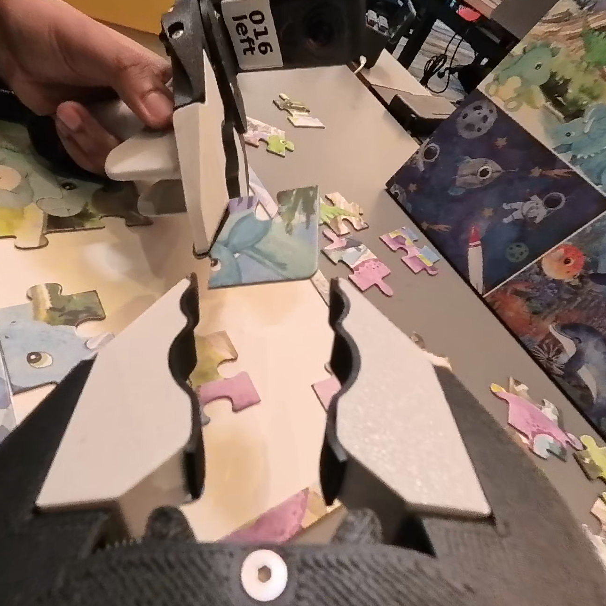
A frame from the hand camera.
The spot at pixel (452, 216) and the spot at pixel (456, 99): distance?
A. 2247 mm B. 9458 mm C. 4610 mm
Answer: A. 2247 mm
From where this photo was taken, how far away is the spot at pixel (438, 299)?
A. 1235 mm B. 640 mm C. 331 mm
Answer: C. 331 mm
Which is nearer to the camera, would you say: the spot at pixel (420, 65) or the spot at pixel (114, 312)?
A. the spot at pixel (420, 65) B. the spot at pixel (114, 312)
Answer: B. the spot at pixel (114, 312)
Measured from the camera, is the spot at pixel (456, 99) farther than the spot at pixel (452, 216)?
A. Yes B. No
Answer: A. Yes
